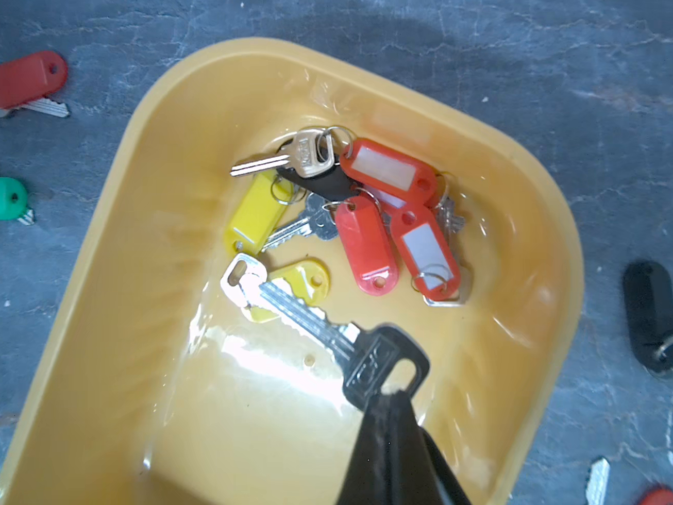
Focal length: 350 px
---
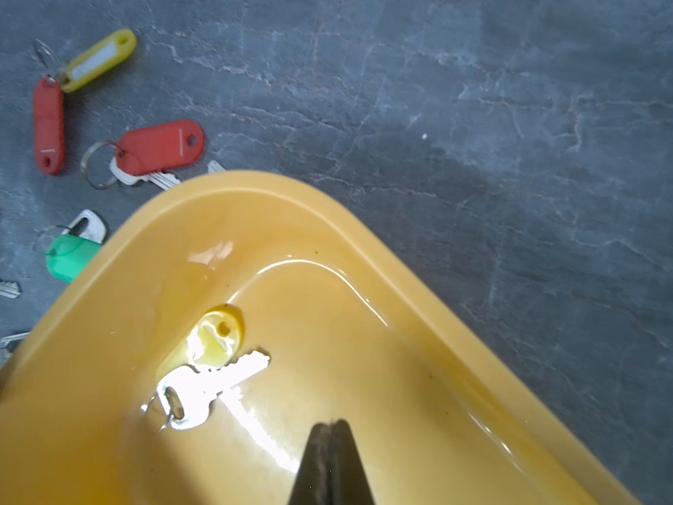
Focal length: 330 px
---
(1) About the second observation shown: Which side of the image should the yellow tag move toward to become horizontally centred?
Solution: right
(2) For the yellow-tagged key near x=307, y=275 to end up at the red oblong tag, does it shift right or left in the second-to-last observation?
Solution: left
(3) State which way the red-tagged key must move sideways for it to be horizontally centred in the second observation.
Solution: right
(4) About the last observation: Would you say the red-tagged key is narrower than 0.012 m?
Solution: no
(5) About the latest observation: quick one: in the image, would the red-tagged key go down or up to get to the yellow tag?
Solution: up
